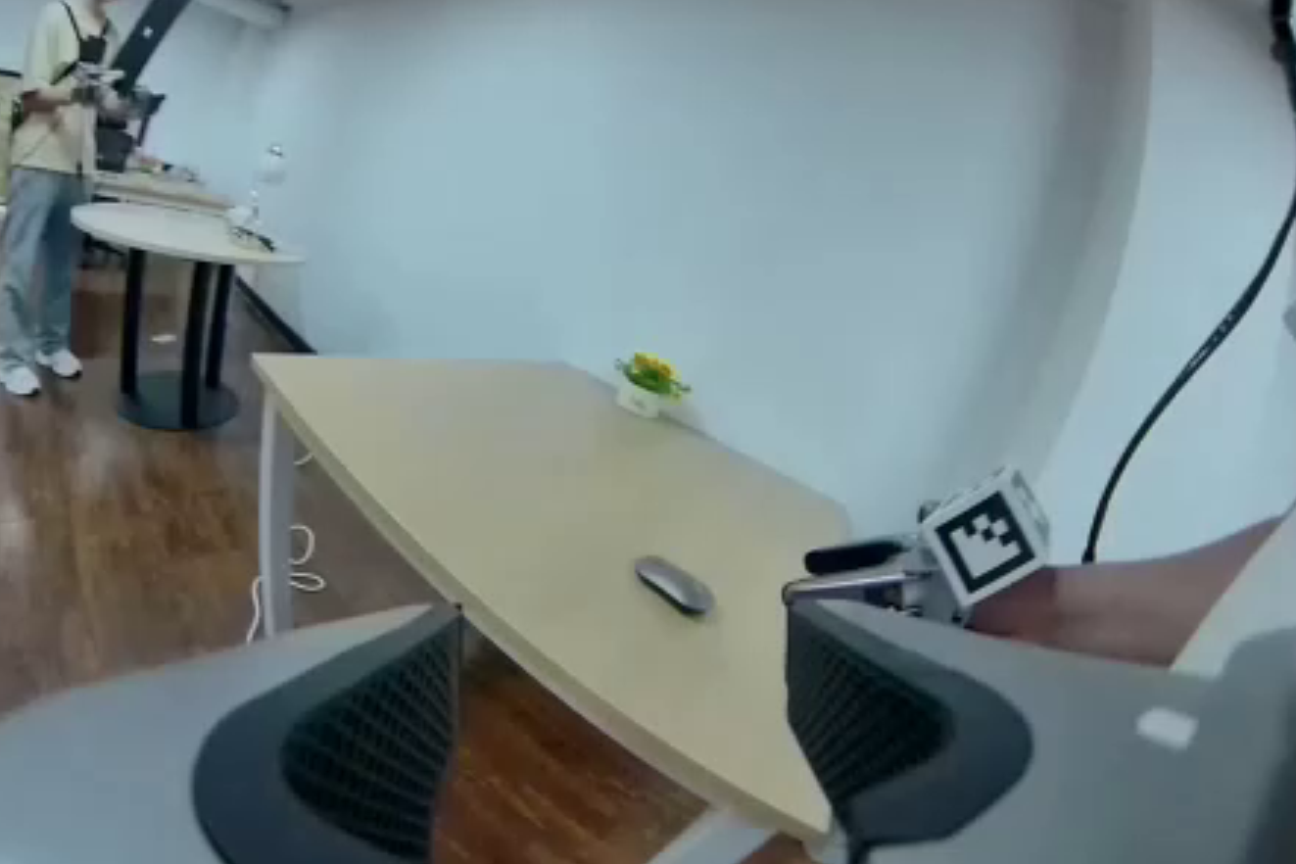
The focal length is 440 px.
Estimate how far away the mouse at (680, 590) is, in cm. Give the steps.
Real span ~ 10.9 cm
Opposite edges: (635, 560), (708, 609)
Apparent span = sqrt((708 - 635)**2 + (609 - 560)**2) = 88 px
Depth = focal length * real span / apparent span = 440 * 10.9 / 88 = 54.5 cm
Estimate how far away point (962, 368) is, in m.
1.018
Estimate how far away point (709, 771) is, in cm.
30.7
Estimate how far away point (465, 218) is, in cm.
173.0
